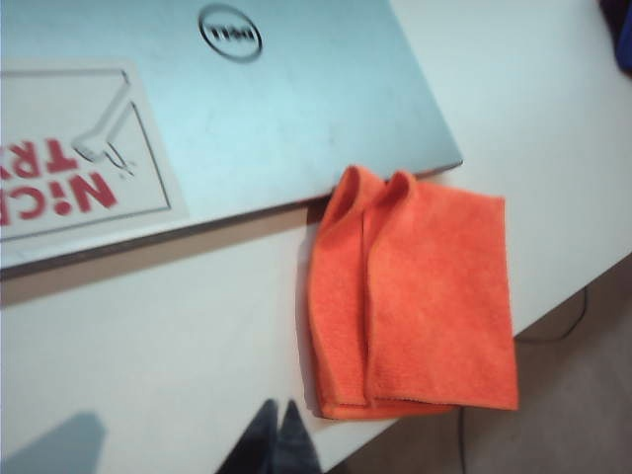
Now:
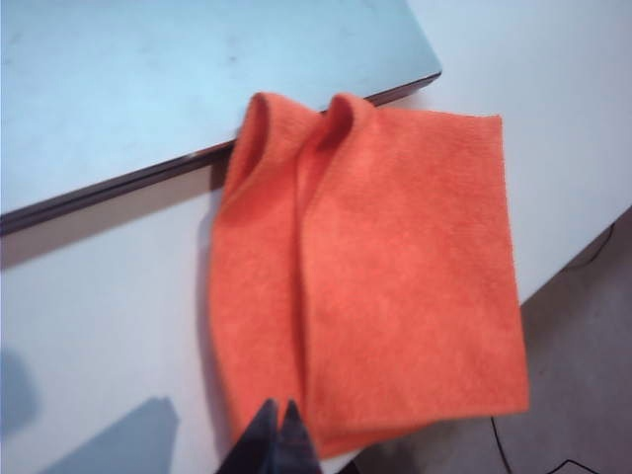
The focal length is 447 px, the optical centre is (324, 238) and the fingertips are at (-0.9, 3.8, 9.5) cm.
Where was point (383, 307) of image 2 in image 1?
[420, 318]
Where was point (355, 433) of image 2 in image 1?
[399, 400]
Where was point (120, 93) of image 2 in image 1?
[265, 154]
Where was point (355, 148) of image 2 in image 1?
[403, 208]
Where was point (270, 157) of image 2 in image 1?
[355, 207]
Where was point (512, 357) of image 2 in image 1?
[506, 370]
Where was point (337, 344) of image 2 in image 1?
[390, 336]
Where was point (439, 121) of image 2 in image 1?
[461, 196]
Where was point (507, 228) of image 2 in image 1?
[505, 277]
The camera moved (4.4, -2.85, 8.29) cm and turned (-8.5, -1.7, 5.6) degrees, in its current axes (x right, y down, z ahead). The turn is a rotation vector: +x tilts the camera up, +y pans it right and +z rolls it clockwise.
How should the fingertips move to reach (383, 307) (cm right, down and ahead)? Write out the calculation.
Match in image 1: (420, 318)
Lens distortion: small
With the camera's turn undone = (420, 318) rotated by (8.5, 1.7, -5.6) degrees = (437, 241)
Disparity in y = 241 - 307 = -66 px
Pixels from centre = 241 - 238 = 3 px
Depth = (focal length · move down - pixels from centre · move ahead) / disparity = (447 · (-2.85) - 3 · 8.29) / (-66) = (-1273.95 - 24.87) / (-66) = -1298.82 / (-66) = 19.7 cm
Right of the camera = (x - centre x) · depth / focal length = (383 - 324) · 19.7 / 447 = 2.6 cm
Down from the camera = (y - centre y) · depth / focal length = (307 - 238) · 19.7 / 447 = 3.0 cm
Offset = (right, down, depth) - fingertips = (2.6, 3.0, 19.7) - (-0.9, 3.8, 9.5) = (3.5, -0.8, 10.2) cm
Would the fingertips close on that exact spot? no
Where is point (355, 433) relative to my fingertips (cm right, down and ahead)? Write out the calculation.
Match in image 1: (399, 400)
Lens distortion: small
With the camera's turn undone = (399, 400) rotated by (8.5, 1.7, -5.6) degrees = (421, 321)
Disparity in y = 321 - 433 = -112 px
Pixels from centre = 321 - 238 = 83 px
Depth = (focal length · move down - pixels from centre · move ahead) / disparity = (447 · (-2.85) - 83 · 8.29) / (-112) = (-1273.95 - 688.07) / (-112) = -1962.02 / (-112) = 17.5 cm
Right of the camera = (x - centre x) · depth / focal length = (355 - 324) · 17.5 / 447 = 1.2 cm
Down from the camera = (y - centre y) · depth / focal length = (433 - 238) · 17.5 / 447 = 7.6 cm
Offset = (right, down, depth) - fingertips = (1.2, 7.6, 17.5) - (-0.9, 3.8, 9.5) = (2.1, 3.8, 8.0) cm
Would the fingertips close on that exact spot? no
